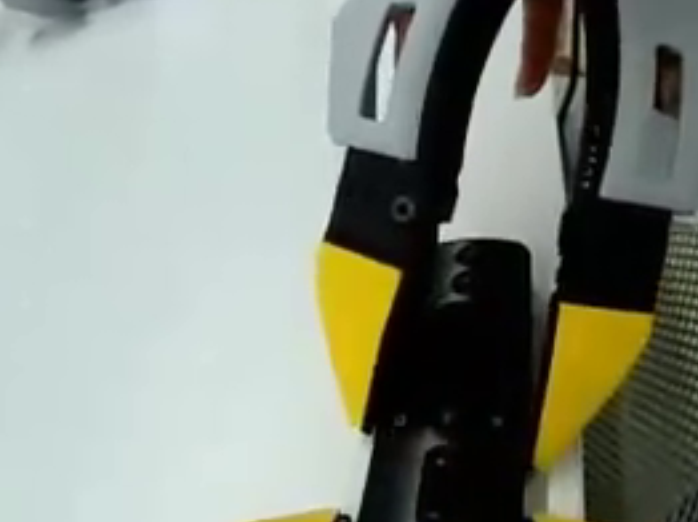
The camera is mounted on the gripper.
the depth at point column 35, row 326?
Depth: 19.4 centimeters.
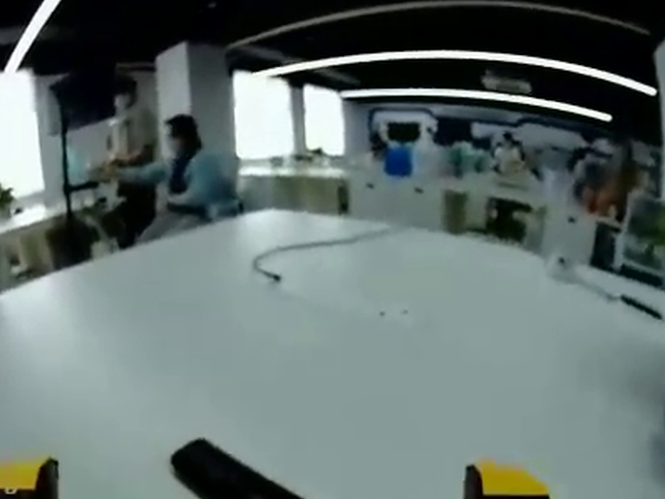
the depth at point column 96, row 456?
Depth: 20.1 centimeters.
